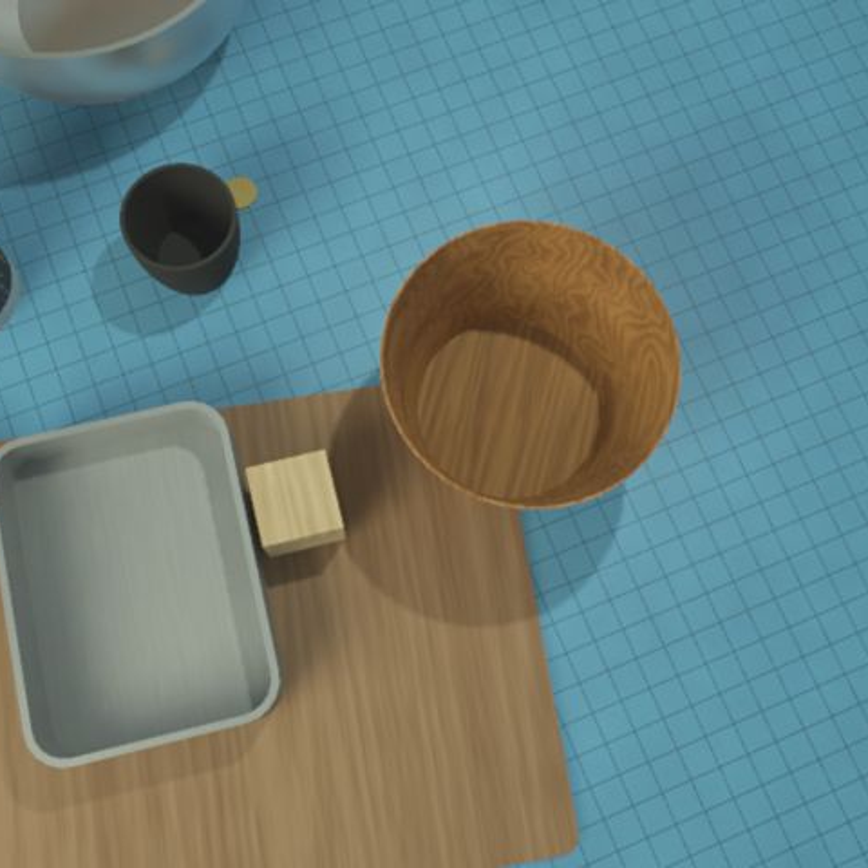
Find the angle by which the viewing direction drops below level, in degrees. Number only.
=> 76
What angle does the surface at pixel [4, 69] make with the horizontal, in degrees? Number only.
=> 86
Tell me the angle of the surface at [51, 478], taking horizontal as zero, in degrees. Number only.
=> 0
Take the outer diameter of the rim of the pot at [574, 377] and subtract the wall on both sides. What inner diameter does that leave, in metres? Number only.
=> 0.153
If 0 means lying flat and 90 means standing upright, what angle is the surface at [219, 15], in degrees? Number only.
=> 84
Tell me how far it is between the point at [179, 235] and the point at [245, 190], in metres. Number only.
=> 0.051
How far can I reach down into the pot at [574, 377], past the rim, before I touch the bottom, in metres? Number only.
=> 0.096
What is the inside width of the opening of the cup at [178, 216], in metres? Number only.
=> 0.061
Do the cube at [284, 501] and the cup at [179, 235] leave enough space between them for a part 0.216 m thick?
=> No.
